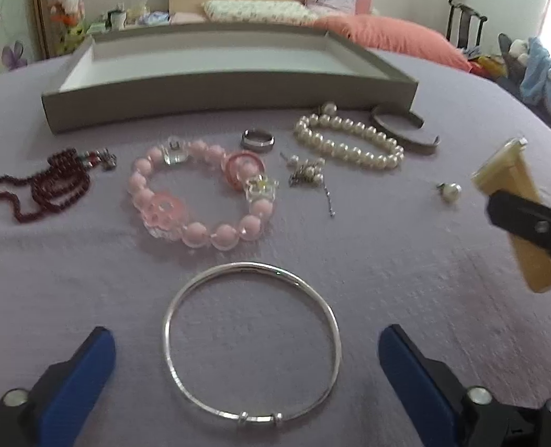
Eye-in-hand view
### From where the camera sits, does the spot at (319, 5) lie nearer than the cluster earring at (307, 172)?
No.

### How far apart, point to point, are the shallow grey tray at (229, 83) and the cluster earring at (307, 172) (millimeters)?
97 millimeters.

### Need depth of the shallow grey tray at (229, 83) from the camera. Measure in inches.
8.7 inches.

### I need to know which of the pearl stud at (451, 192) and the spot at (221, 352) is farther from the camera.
The pearl stud at (451, 192).

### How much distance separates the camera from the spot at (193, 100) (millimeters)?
223 millimeters.

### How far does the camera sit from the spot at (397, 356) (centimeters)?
9.5 centimeters.

